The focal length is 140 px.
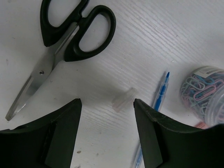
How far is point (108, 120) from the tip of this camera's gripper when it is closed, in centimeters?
2.8

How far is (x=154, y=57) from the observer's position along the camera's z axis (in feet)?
0.465

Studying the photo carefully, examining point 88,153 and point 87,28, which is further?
point 88,153

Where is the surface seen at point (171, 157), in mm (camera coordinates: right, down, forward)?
(26, 33, 62)

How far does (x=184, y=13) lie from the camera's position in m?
0.130

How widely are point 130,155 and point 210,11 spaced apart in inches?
7.40

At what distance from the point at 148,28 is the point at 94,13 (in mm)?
54

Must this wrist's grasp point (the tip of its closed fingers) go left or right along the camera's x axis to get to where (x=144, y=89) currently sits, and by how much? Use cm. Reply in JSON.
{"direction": "right", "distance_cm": 4.2}

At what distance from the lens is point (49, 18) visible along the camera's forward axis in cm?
12.0

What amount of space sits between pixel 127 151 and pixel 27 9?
0.192 metres

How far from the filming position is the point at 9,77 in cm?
13.5

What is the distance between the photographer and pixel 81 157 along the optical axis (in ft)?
0.587

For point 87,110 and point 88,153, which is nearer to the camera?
point 87,110

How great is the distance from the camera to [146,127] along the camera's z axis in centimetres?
9.5

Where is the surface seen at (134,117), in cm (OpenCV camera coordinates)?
(2.6, 3.7, 16.4)

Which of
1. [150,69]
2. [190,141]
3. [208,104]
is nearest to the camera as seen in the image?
[190,141]

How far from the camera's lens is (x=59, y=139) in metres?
0.087

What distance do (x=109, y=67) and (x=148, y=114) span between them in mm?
67

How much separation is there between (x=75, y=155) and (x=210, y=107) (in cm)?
16.2

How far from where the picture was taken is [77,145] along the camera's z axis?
0.562 ft

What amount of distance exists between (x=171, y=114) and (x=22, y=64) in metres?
0.174

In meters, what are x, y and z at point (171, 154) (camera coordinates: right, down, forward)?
(0.026, 0.030, 0.060)

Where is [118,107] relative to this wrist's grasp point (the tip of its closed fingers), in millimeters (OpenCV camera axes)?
(13, 9, 9)

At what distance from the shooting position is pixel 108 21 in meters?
0.126

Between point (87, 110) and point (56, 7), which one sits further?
point (87, 110)

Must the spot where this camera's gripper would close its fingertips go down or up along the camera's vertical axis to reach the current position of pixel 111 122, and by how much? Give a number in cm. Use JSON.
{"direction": "down", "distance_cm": 2.7}

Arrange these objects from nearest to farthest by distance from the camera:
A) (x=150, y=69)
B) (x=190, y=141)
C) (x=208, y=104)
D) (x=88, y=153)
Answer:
(x=190, y=141), (x=208, y=104), (x=150, y=69), (x=88, y=153)
